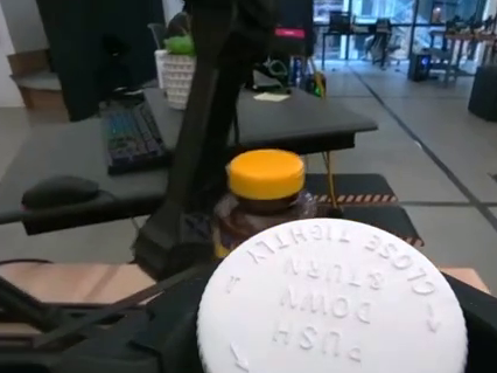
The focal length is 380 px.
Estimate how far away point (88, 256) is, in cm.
203.5
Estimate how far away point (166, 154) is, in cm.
79.0
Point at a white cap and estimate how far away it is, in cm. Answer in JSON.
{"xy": [334, 332], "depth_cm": 6.8}
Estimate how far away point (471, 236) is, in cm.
217.8
